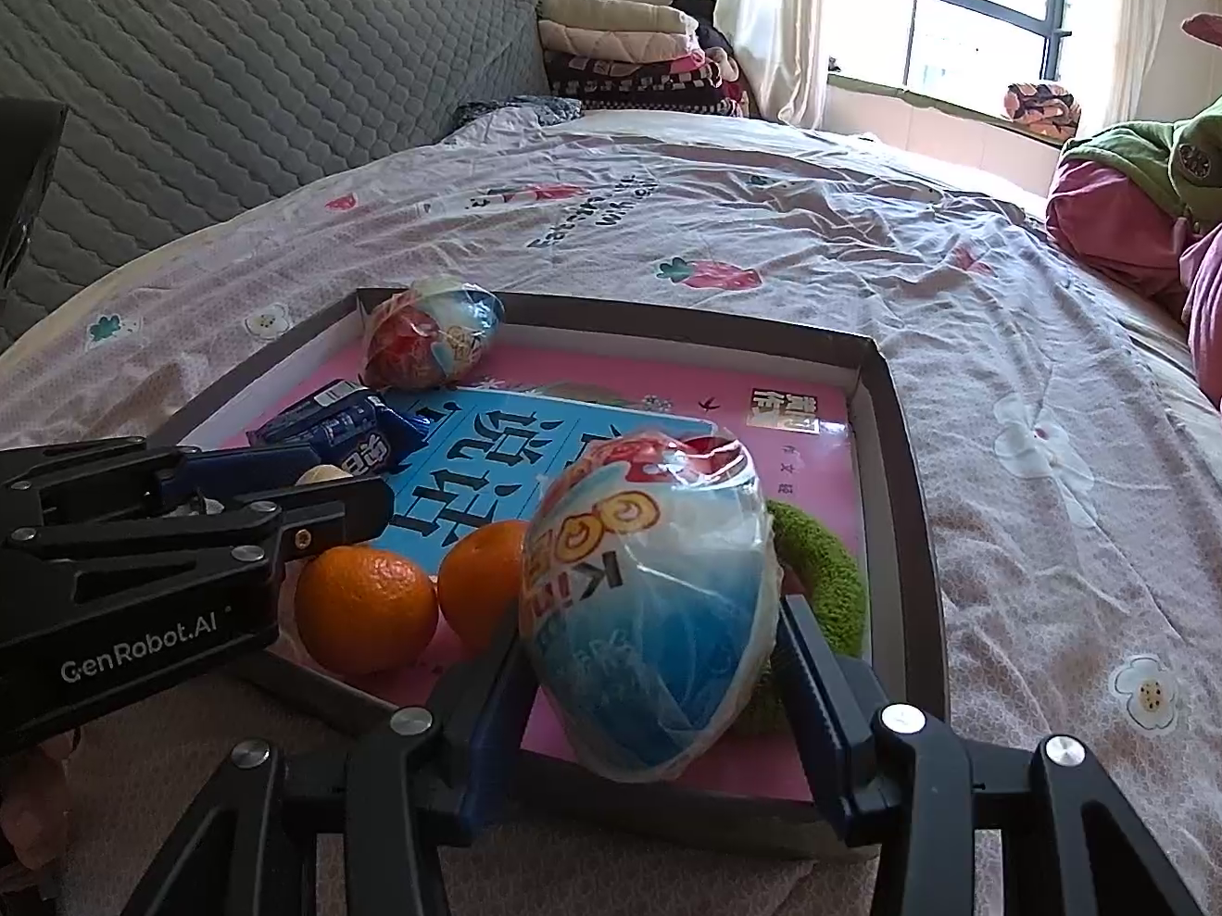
- With the orange @ (366, 608) as the reference, is the toy egg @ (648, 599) to its left or right in the image?
- right
- In this wrist-camera image, is the toy egg farther from the camera than the orange @ (366, 608) or closer to it?
- closer
- Is the toy egg too wide to fit between gripper fingers opened all the way to 7 cm?
- no
